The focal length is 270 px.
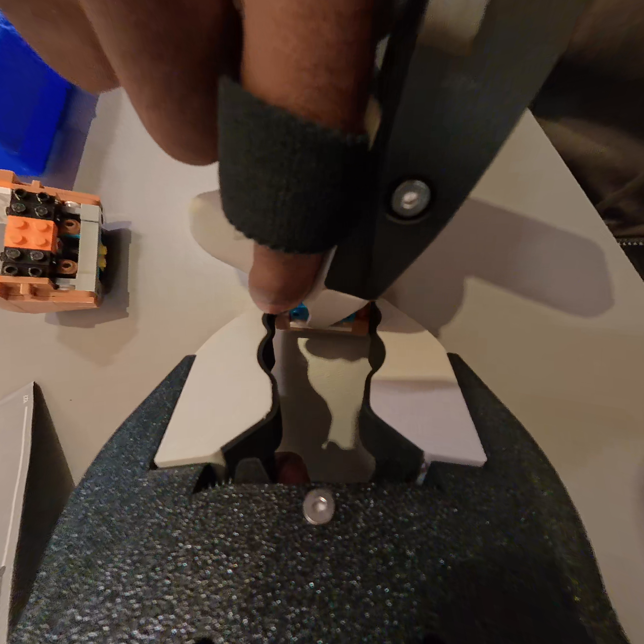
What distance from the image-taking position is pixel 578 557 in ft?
0.153

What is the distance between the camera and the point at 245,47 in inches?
1.54

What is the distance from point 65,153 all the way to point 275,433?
9.93 inches

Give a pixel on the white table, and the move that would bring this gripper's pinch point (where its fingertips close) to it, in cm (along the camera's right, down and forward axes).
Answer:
[522,383], offset (10.8, 4.2, 0.0)

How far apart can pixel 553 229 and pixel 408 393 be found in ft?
0.519

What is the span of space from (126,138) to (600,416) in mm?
336

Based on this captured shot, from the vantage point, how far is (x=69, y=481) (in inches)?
5.84

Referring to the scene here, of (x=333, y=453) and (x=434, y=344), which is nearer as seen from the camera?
(x=434, y=344)

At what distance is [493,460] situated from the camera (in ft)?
0.199

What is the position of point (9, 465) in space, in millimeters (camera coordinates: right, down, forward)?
(-158, 72, 137)

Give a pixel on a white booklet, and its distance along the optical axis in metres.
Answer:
[14,488], 0.129 metres

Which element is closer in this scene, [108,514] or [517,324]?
[108,514]

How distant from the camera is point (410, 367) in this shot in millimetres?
86

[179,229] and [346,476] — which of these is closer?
[346,476]

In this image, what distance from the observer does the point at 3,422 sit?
15.1 centimetres

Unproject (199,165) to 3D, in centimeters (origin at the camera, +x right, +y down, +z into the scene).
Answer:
(-3.1, -3.9, 6.7)

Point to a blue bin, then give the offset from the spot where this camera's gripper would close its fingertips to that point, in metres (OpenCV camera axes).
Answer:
(28, 122), offset (-0.175, -0.110, 0.017)

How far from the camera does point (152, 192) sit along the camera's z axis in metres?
0.181

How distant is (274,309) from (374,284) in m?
0.036

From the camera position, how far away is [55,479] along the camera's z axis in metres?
0.149
